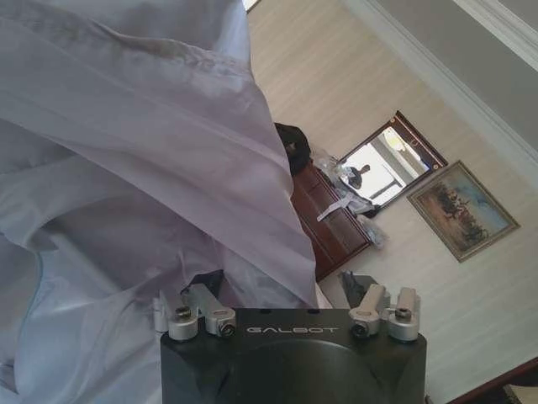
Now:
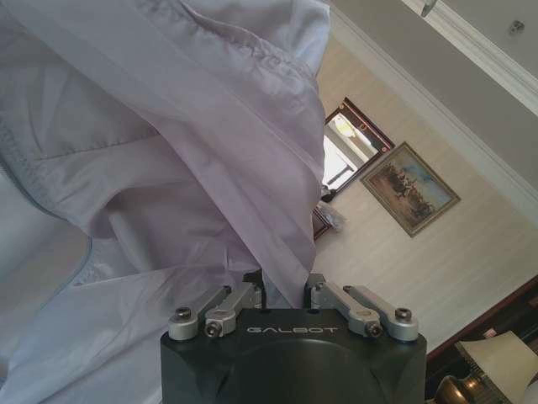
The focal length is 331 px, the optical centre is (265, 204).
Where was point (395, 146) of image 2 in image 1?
[448, 164]
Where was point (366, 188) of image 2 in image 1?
[413, 206]
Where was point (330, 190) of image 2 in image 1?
[374, 205]
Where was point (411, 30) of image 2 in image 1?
[475, 43]
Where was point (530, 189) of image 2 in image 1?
out of view
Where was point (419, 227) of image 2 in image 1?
[469, 252]
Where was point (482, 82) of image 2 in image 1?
out of view
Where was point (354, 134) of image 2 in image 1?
[404, 148]
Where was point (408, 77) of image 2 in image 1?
[468, 92]
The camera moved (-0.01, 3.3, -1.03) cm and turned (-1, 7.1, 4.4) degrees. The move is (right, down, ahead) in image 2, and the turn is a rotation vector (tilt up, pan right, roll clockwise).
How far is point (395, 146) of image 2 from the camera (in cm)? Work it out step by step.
Match in image 1: (448, 164)
Lens distortion: small
Without the rotation = (448, 164) rotated by (1, -7.1, -4.4) degrees = (395, 149)
Disparity in y = 149 - 146 = 3 px, too small to triangulate
Estimated depth ≈ 347.6 cm
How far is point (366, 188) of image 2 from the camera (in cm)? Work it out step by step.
Match in image 1: (413, 206)
Lens distortion: small
Without the rotation = (413, 206) rotated by (1, -7.1, -4.4) degrees = (366, 191)
Disparity in y = 191 - 188 = 3 px, too small to triangulate
Estimated depth ≈ 354.5 cm
